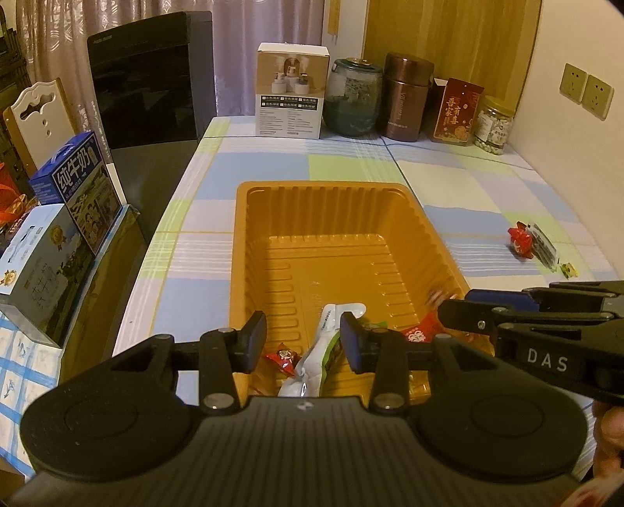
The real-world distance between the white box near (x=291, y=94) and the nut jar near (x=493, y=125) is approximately 51.1 cm.
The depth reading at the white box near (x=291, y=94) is 49.7 cm.
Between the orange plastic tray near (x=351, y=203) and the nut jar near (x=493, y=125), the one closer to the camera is the orange plastic tray.
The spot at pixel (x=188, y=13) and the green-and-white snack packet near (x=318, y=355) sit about 77.6 cm from each other.
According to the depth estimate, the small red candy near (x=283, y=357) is 22.2 cm from the camera.
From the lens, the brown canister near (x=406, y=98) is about 53.8 cm away.
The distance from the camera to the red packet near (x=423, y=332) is 24.3 cm.
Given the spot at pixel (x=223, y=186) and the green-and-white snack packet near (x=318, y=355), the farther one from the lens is the spot at pixel (x=223, y=186).
